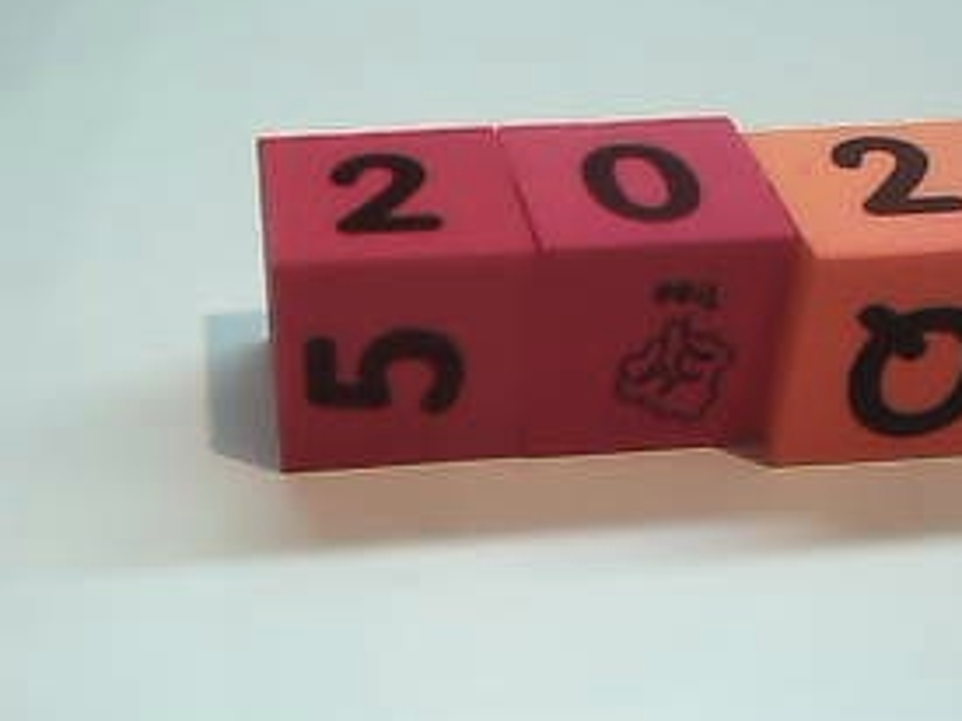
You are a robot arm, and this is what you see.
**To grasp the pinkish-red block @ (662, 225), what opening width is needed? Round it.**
roughly 5 cm

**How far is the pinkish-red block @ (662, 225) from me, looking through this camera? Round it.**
roughly 30 cm

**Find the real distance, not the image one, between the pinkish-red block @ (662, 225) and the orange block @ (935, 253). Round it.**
roughly 5 cm

